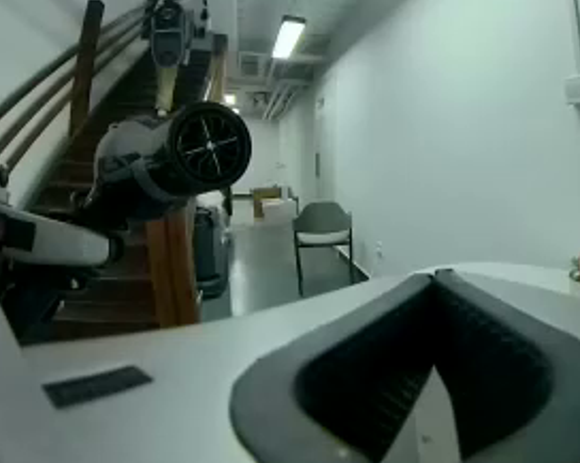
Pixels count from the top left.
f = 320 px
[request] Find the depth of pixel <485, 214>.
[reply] 120.9 cm
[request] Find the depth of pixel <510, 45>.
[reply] 85.5 cm
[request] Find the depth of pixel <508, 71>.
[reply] 90.0 cm
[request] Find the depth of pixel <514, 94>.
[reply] 90.1 cm
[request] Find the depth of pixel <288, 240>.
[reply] 467.2 cm
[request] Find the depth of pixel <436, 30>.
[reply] 132.2 cm
